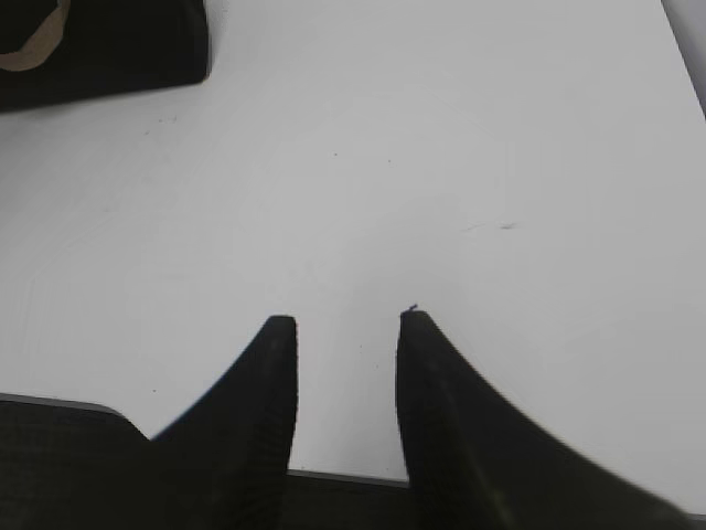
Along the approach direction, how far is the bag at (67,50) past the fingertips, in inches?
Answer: 13.8 inches.
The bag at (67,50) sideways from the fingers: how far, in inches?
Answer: Left by 8.3 inches.
